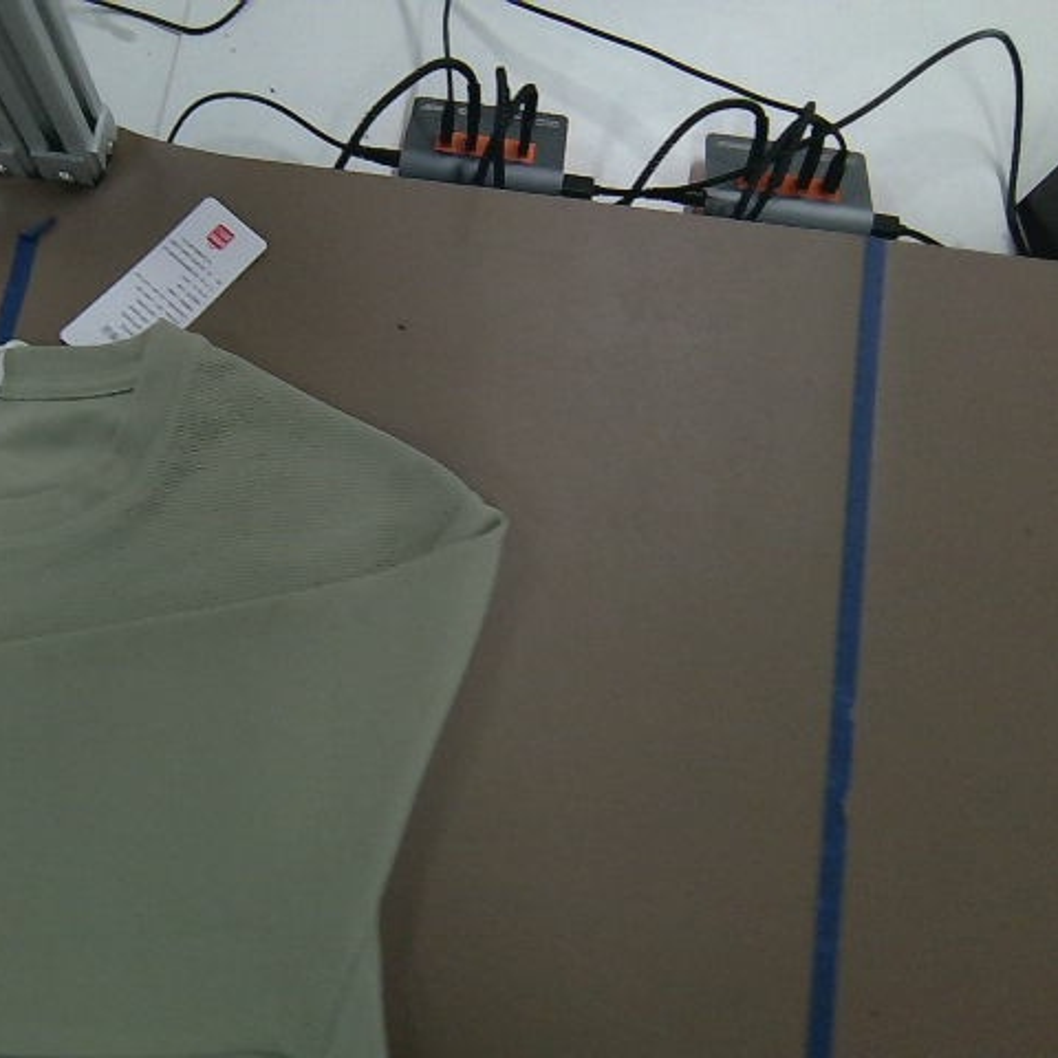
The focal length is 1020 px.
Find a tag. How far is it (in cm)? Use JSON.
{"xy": [173, 285], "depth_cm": 48.5}
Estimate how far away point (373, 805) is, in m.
0.417
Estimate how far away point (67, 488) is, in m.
0.459
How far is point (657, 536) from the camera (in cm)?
45.1
